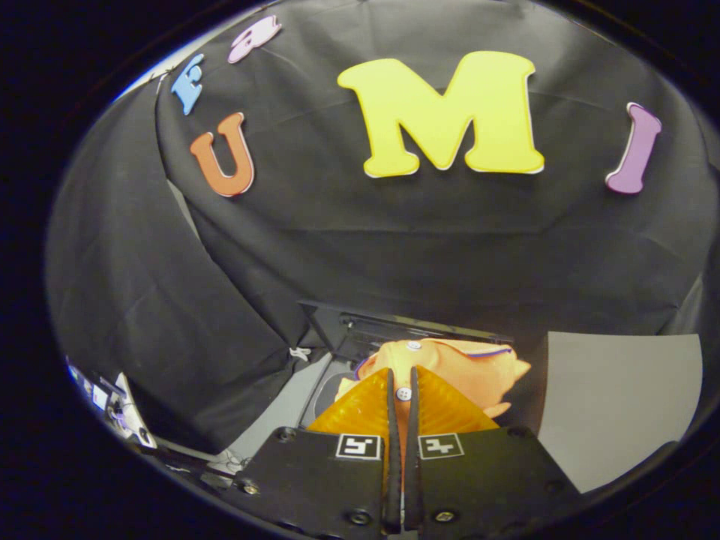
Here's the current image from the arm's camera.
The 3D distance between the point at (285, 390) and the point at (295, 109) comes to 153 centimetres.
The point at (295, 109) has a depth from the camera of 43 centimetres.
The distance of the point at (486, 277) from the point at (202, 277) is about 107 centimetres.
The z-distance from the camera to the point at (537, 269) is 50 centimetres.
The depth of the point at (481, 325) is 72 centimetres.
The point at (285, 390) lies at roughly 125 centimetres from the camera.
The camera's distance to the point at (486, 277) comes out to 58 centimetres.
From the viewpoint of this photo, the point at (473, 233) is 51 centimetres away.
